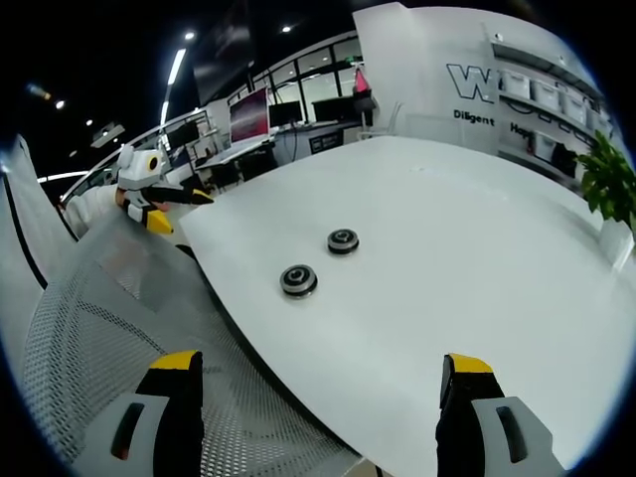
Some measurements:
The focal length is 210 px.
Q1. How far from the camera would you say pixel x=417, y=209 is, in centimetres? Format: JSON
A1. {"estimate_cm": 35.6}

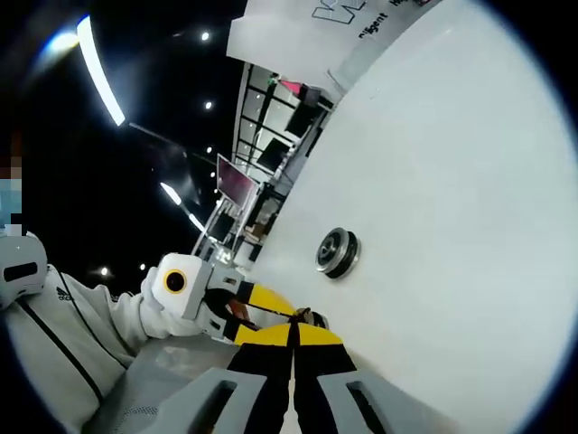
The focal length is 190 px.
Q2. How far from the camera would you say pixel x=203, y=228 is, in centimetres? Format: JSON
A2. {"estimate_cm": 481.8}

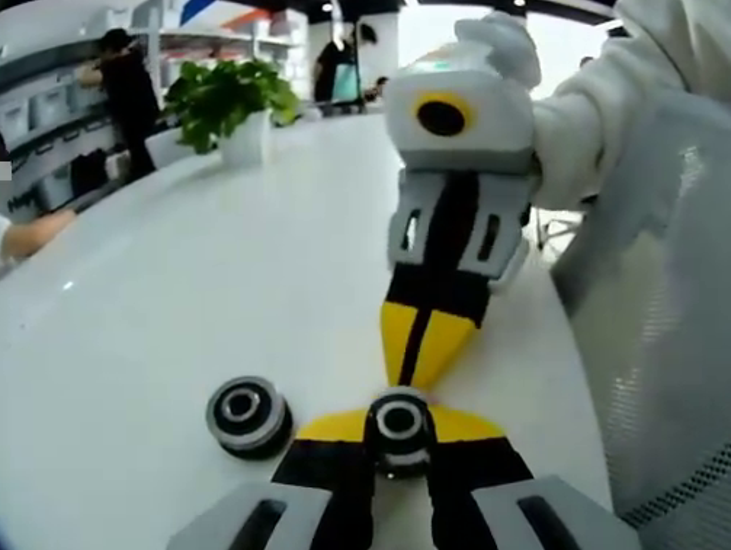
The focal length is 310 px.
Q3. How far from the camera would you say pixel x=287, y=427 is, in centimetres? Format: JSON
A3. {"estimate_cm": 13.2}

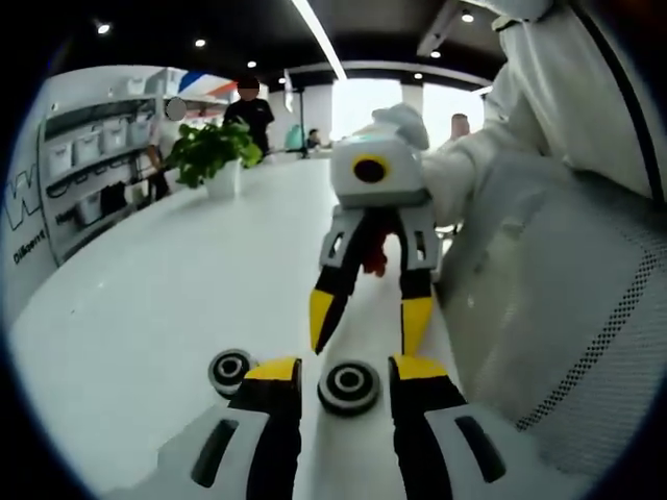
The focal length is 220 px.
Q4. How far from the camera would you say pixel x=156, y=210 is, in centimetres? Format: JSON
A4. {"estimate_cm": 67.4}

